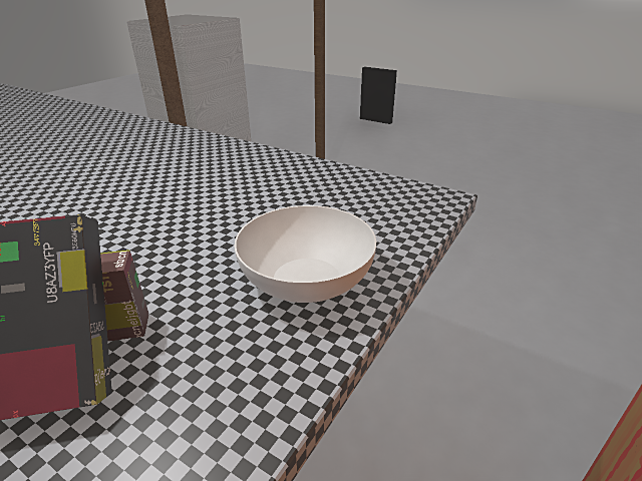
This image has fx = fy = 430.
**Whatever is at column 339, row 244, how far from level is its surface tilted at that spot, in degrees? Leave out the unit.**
46

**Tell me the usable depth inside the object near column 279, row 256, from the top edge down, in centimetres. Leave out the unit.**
5.2

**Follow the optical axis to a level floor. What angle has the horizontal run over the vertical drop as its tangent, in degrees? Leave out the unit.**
57

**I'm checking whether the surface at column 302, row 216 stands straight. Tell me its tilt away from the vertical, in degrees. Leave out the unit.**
13

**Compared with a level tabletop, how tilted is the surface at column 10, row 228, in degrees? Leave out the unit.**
52

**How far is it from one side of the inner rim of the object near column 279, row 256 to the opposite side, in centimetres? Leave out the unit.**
14.5

